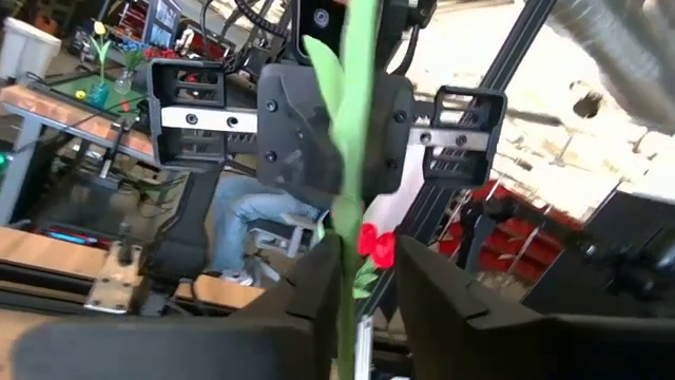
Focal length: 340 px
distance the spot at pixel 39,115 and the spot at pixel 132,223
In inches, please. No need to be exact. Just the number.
38
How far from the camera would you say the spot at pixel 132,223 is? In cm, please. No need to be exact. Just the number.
206
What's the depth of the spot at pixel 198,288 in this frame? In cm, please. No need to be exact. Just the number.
66
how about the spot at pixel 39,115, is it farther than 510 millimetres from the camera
yes
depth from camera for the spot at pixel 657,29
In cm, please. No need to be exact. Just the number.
245
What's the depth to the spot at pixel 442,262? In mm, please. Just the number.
84
